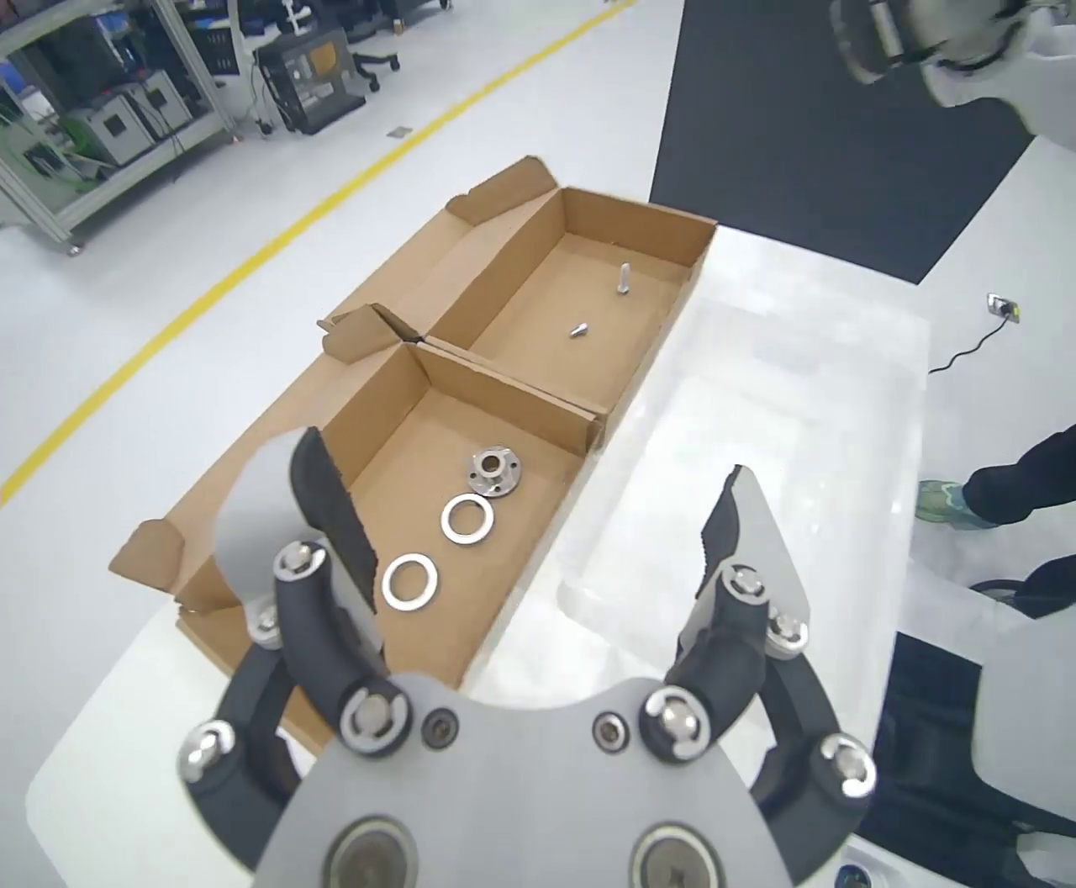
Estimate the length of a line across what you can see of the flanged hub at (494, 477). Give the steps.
Real span ≈ 5.1 cm
Edge pixels: (494, 446), (494, 498)
Span in the image = 498 − 446 = 52 px
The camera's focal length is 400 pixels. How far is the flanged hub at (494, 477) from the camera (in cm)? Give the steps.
Distance = focal length × real span / span in the image = 400 × 5.1 / 52 = 39.2 cm
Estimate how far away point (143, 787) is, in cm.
29.6
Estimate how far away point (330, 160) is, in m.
2.10
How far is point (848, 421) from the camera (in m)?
0.41
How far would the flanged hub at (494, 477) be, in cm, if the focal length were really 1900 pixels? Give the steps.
Distance = focal length × real span / span in the image = 1900 × 5.1 / 52 = 186.3 cm
